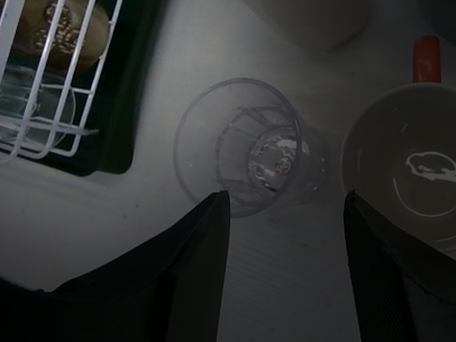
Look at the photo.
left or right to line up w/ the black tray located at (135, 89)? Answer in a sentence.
To grasp the black tray located at (135, 89), the jaws have to slide left.
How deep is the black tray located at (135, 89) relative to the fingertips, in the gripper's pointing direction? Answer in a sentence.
In the gripper's forward direction, the gap from the tips to the black tray located at (135, 89) measures 18.7 cm.
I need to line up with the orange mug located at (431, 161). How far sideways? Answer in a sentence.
The left/right displacement of the orange mug located at (431, 161) relative to the tool tip is 9.8 cm right.
